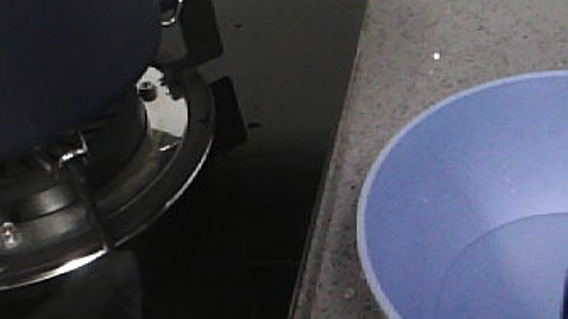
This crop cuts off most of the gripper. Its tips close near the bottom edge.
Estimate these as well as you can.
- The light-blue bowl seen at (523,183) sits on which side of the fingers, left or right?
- Right.
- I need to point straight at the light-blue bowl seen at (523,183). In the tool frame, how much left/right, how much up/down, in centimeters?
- Right: 6.9 cm, down: 8.8 cm.
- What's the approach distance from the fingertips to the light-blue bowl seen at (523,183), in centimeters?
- 20.4 cm.
